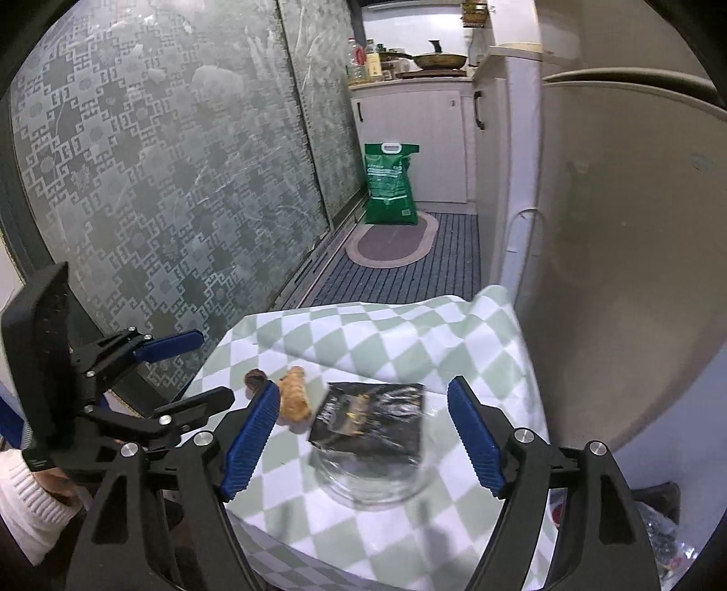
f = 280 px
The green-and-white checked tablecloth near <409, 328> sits 238 mm from the camera.
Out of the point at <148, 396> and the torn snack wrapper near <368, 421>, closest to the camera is the torn snack wrapper near <368, 421>.
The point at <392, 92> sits 1030 mm from the camera.
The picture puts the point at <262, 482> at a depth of 156 mm.
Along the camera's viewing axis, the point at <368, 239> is 1287 mm out.
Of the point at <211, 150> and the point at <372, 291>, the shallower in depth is the point at <211, 150>.
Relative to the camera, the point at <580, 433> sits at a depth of 187 mm.
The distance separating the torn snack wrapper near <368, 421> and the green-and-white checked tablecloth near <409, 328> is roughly 97 mm.
